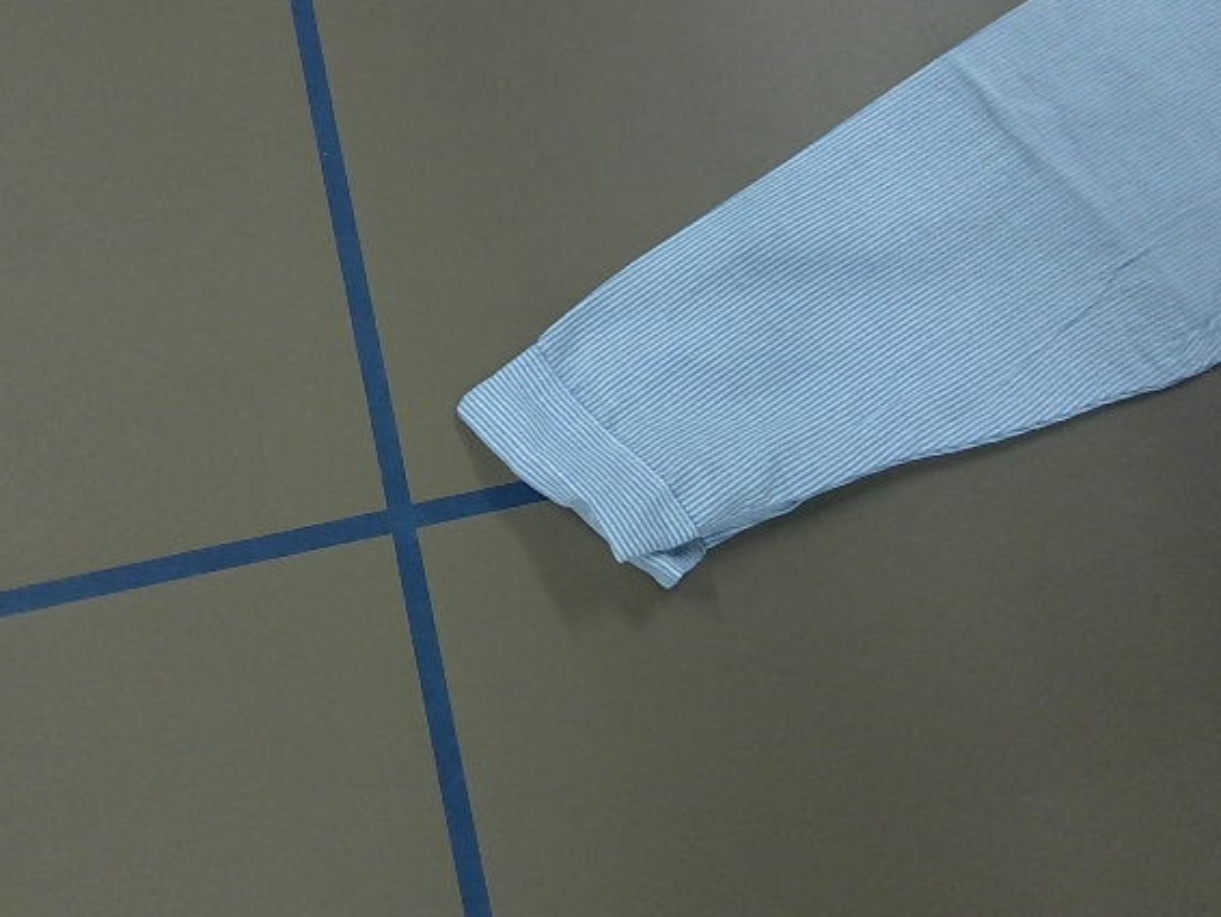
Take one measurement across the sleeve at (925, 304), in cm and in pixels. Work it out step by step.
Actual size ≈ 15.3 cm
Endpoints: (828, 136), (1001, 437)
Size in the image = √((1001 - 828)² + (437 - 136)²) = 347 px
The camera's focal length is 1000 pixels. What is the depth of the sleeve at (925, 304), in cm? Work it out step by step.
Depth = focal length · actual size / size in the image = 1000 · 15.3 / 347 = 44.1 cm
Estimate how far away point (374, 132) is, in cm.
44.3
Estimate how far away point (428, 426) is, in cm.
41.5
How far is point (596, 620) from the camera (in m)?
0.401
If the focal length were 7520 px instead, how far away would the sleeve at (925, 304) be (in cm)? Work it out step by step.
Depth = focal length · actual size / size in the image = 7520 · 15.3 / 347 = 331.6 cm
